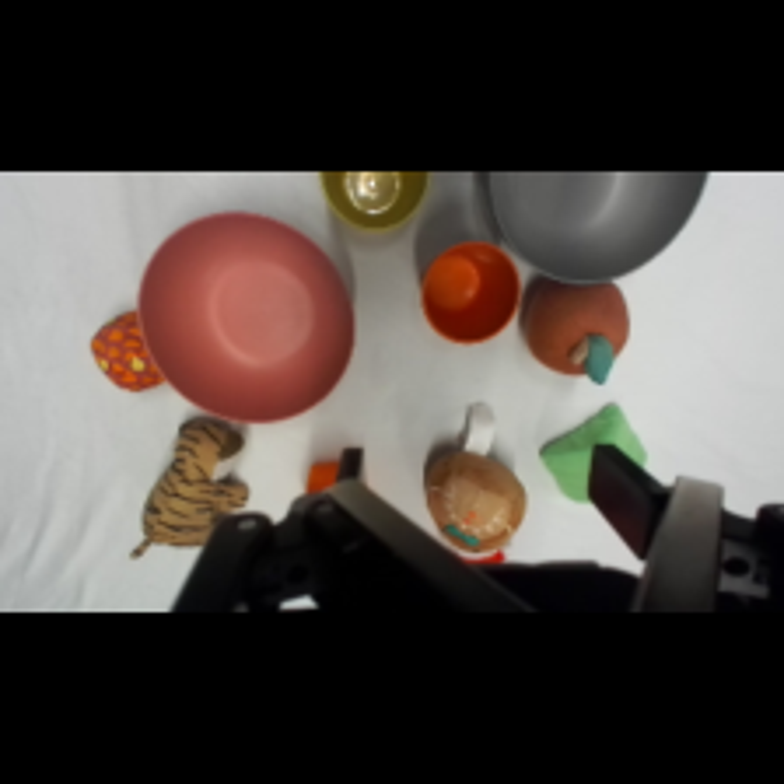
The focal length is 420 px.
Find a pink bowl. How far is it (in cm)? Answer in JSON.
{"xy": [246, 316], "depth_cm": 40.4}
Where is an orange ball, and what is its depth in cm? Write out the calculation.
Location: (575, 323)
Endpoints: (575, 285), (575, 372)
Size in the image = 372 - 285 = 87 px
True size ≈ 7.6 cm
Distance from the camera = focal length · true size / size in the image = 420 · 7.6 / 87 = 36.7 cm
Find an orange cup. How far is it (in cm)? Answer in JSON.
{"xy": [470, 292], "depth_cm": 41.1}
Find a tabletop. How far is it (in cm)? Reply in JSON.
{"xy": [71, 246], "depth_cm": 37.5}
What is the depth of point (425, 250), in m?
0.397
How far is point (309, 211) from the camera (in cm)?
37.9
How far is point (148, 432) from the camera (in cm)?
43.9
